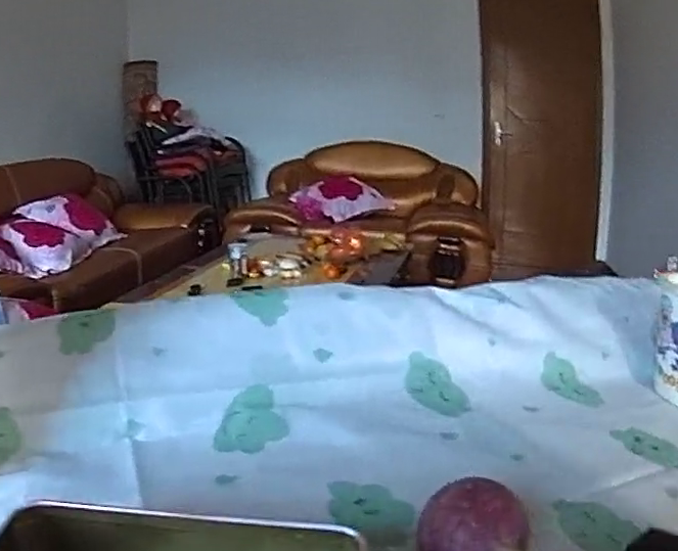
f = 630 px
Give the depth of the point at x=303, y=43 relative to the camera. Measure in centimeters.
about 431 centimetres
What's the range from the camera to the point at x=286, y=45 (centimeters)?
about 432 centimetres
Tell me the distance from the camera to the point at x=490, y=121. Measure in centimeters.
about 426 centimetres
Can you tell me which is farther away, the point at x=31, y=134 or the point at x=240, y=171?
the point at x=240, y=171
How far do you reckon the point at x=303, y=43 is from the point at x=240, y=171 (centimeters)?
about 105 centimetres
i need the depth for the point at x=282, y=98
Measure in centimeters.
about 441 centimetres
